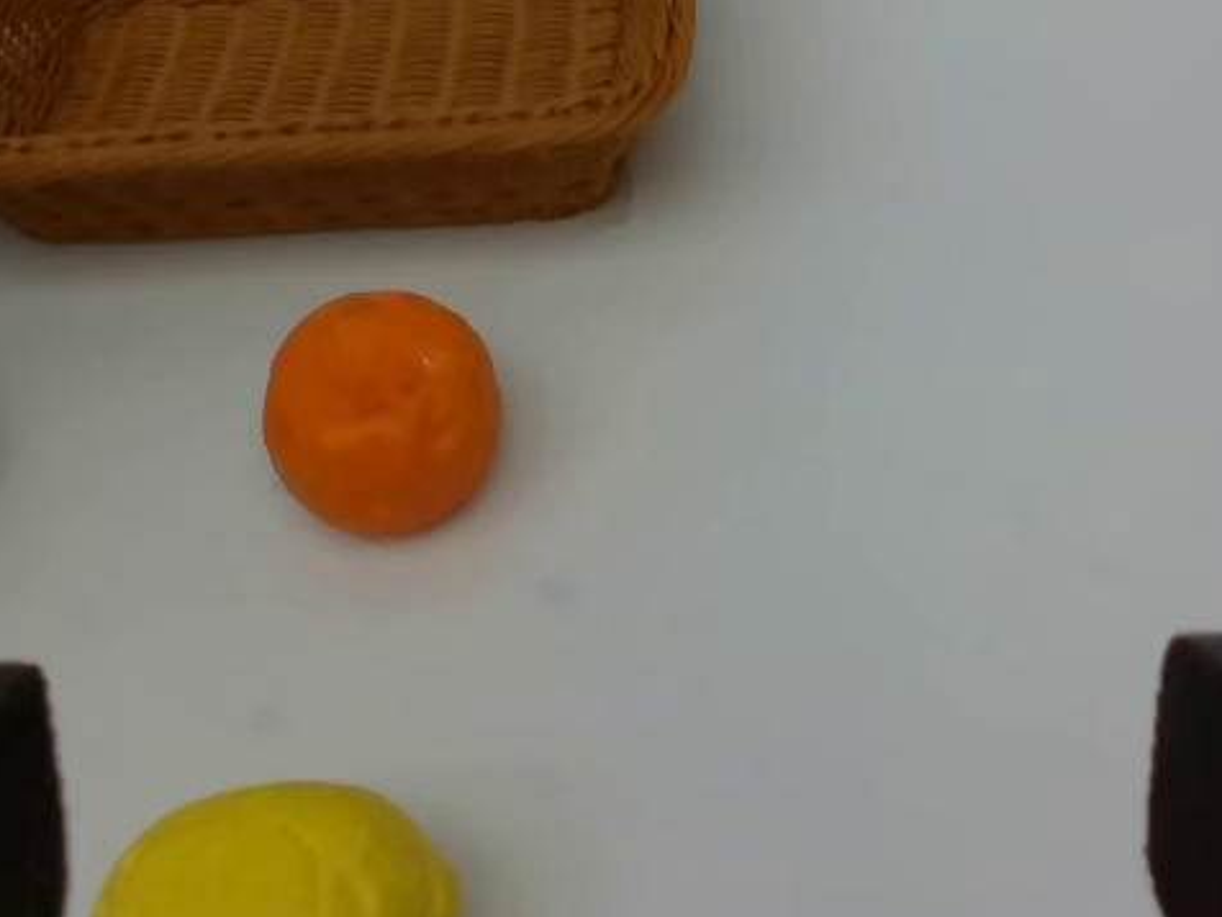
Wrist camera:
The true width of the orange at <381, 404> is 6.8 cm.
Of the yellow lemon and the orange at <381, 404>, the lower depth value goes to the yellow lemon.
